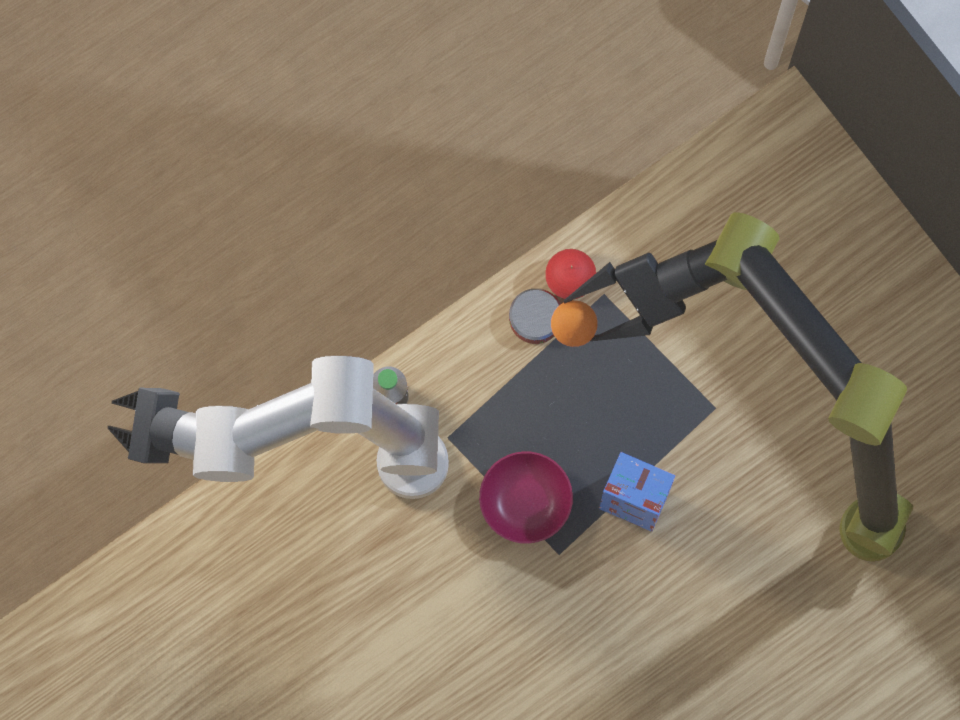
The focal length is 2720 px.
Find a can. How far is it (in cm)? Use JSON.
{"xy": [533, 315], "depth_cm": 432.0}
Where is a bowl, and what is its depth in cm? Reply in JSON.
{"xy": [525, 497], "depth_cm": 428.5}
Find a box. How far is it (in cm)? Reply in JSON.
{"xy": [636, 491], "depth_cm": 413.6}
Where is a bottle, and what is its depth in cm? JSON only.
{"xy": [391, 384], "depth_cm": 419.2}
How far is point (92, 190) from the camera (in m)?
5.273
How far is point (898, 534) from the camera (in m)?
4.163
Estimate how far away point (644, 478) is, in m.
4.141
